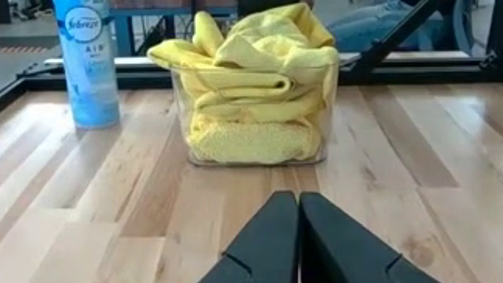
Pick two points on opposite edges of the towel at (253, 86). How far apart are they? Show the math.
Physical size: about 15.0 cm
Edge pixels: (184, 93), (336, 79)
Apparent size = sqrt((336 - 184)^2 + (93 - 79)^2) = 153 px
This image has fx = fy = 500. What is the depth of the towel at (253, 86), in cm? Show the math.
Distance from the camera = focal length * physical size / apparent size = 500 * 15.0 / 153 = 49.0 cm
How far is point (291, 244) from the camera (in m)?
0.08
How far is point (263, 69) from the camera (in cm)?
47.7
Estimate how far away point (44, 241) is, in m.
0.41
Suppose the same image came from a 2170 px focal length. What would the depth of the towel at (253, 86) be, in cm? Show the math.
Distance from the camera = focal length * physical size / apparent size = 2170 * 15.0 / 153 = 212.7 cm
